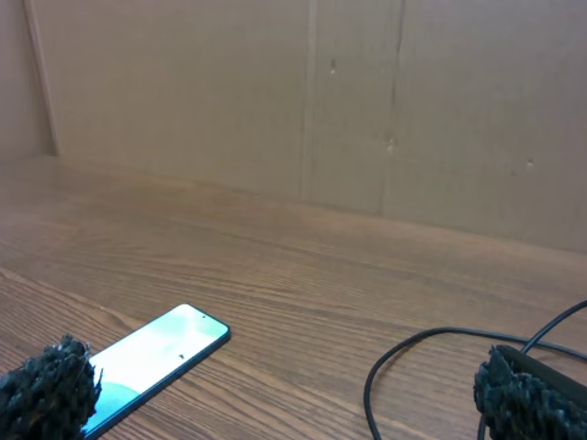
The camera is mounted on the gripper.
| the phone at pixel (164,348) L-R distance from jaws | Left 0.120 metres. |
| remaining TCP advance to the phone at pixel (164,348) | 0.204 metres. |
